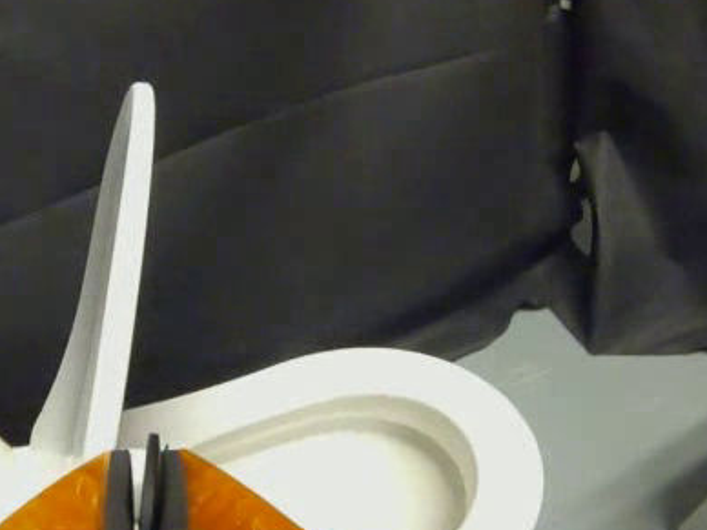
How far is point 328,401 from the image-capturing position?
0.555 metres

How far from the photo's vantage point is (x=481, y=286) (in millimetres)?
1117

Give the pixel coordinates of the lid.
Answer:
(108, 266)

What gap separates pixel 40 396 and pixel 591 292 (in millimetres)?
1019

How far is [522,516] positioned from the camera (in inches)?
16.72

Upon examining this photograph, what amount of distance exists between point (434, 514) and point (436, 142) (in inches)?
23.23

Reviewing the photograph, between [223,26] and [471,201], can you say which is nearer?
[223,26]

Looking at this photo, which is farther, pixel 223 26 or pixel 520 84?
pixel 520 84

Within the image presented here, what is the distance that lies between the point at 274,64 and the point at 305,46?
0.050 meters

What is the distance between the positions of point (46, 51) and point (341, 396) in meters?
0.518

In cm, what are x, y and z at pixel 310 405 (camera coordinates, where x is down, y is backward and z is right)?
(15.1, -55.3, -3.4)

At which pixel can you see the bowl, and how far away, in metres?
(421,448), 0.578 metres

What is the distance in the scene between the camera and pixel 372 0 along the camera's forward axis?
0.721 m

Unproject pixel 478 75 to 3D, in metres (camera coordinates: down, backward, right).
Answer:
(-0.317, -0.865, 0.208)

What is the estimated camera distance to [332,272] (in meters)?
0.899

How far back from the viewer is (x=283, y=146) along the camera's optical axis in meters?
0.754

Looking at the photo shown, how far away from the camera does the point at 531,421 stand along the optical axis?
0.948 meters

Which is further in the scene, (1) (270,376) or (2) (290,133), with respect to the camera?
(2) (290,133)

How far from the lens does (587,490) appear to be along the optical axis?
814mm
